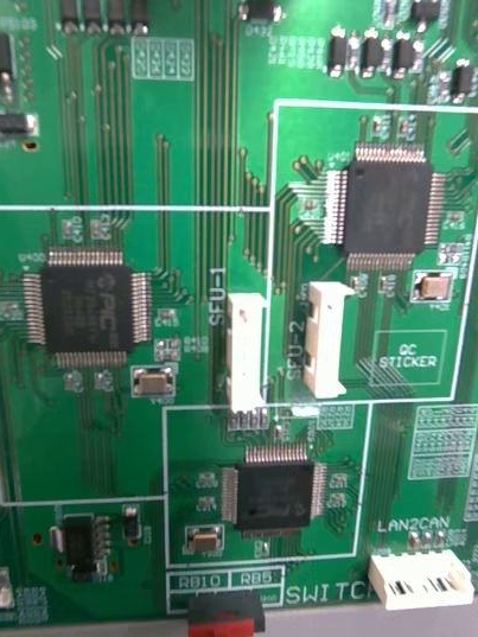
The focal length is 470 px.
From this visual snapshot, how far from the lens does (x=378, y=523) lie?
0.217ft

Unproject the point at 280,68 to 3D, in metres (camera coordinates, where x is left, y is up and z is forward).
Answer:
(-0.004, 0.027, 0.050)

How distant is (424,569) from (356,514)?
1.3cm

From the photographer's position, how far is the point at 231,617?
61 millimetres

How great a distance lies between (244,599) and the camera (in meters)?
0.064

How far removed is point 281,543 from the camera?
0.212 ft

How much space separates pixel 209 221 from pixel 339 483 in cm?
3.9

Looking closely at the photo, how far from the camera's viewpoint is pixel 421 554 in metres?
0.069

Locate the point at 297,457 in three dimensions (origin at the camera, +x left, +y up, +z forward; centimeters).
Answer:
(-0.8, -1.8, 6.2)

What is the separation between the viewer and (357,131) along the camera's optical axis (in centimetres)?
5.3

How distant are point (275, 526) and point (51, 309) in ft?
0.134

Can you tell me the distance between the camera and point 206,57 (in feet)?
0.159

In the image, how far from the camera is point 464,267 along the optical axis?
0.191ft

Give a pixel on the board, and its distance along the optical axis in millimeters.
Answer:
[116,122], 49 millimeters
